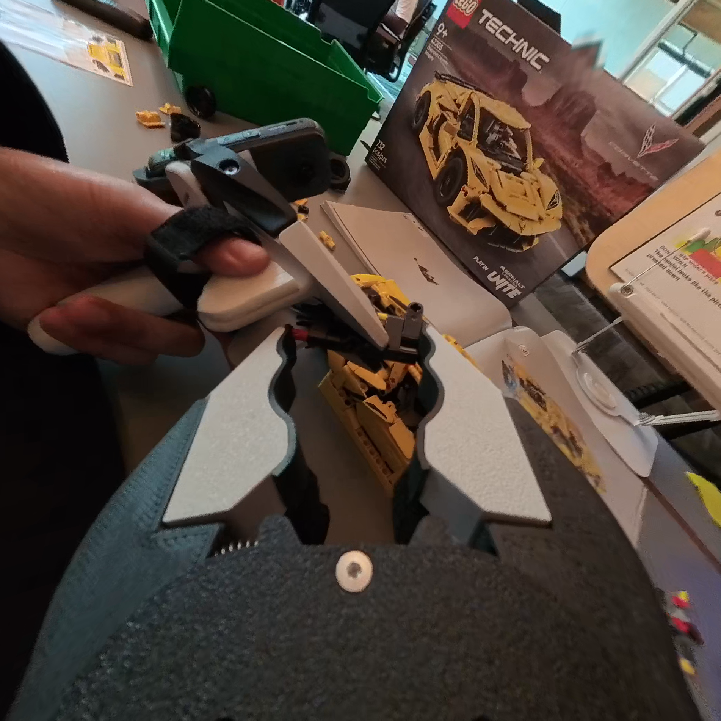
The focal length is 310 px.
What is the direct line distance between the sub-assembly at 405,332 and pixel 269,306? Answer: 5.8 cm
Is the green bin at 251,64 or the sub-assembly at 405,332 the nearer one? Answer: the sub-assembly
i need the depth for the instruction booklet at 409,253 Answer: 44.4 cm
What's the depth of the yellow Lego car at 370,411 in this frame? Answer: 21.1 cm
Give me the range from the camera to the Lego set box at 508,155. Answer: 43.6 cm
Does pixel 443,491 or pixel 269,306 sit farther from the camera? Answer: pixel 269,306
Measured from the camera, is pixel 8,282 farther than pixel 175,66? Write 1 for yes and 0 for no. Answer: 0
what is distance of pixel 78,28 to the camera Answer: 37.3 cm
